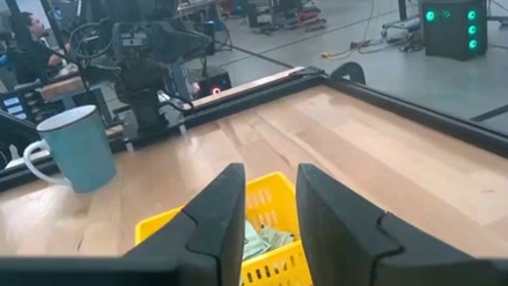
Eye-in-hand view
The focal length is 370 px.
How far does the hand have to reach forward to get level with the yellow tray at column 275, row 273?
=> 5.1 in
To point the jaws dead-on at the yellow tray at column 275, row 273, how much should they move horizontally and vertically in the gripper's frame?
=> 0.7 in right; 6.0 in down
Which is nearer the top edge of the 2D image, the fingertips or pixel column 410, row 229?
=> The fingertips
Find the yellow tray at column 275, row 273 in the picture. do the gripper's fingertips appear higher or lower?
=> Higher
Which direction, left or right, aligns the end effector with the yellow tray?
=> Right
